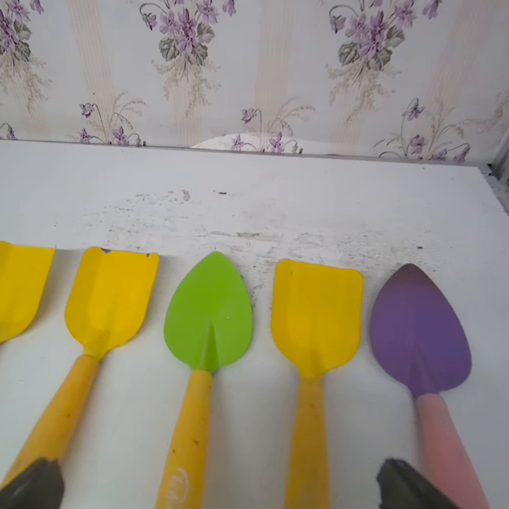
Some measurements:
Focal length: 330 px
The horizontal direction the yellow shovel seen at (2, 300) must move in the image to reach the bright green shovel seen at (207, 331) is right.
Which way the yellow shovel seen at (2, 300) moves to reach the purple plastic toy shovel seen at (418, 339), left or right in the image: right.
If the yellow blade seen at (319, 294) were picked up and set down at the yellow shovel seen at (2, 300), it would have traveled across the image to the left.
